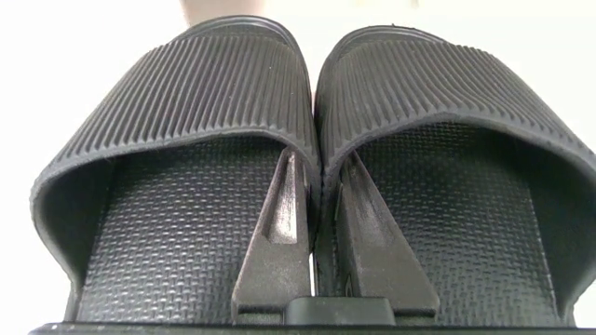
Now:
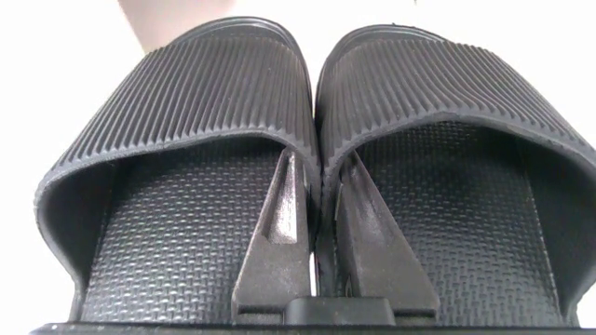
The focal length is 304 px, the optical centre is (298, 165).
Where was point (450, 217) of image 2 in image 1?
moved
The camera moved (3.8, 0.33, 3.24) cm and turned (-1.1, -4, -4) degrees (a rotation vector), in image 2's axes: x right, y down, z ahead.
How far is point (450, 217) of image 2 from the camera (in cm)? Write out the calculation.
In image 1: it moved, so can't triangulate
Depth by eye ~ 10.7 cm
